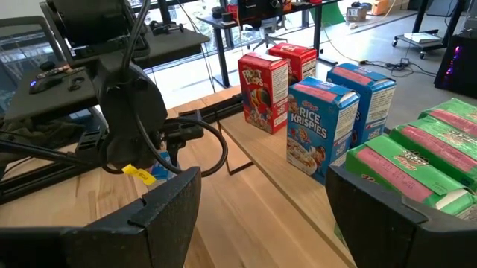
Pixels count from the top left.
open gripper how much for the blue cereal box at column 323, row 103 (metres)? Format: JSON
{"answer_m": 0.078}
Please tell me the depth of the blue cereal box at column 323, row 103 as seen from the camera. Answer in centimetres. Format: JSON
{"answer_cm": 26.4}
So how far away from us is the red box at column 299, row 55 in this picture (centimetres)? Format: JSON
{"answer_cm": 38.6}
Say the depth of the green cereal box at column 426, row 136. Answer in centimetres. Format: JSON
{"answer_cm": 19.3}
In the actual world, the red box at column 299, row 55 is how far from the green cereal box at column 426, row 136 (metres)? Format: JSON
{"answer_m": 0.239}
